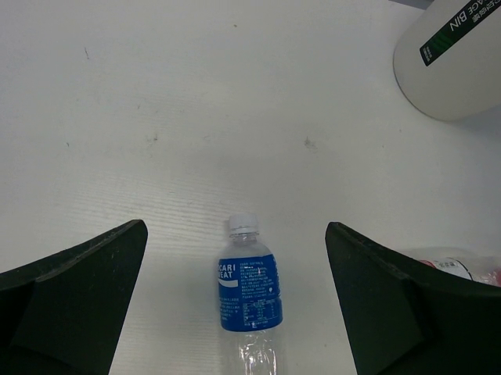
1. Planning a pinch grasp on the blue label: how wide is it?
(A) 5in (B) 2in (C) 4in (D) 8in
B
